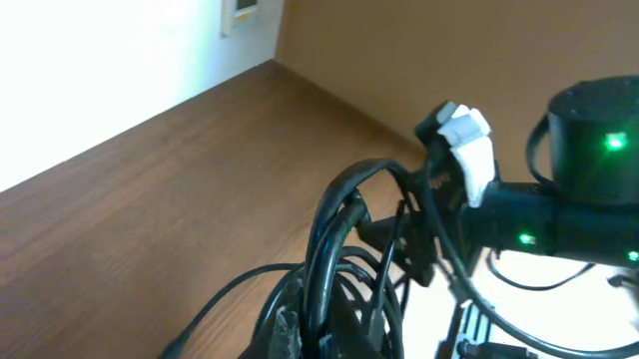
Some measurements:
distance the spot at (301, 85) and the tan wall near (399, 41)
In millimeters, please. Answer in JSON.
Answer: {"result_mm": 305}
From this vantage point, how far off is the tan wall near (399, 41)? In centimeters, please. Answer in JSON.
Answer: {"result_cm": 79.6}
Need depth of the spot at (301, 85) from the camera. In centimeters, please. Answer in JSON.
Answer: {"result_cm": 95.4}
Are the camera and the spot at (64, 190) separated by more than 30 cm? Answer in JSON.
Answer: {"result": true}
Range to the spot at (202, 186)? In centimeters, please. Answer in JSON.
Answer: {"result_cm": 63.1}
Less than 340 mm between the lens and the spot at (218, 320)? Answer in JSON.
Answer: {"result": false}
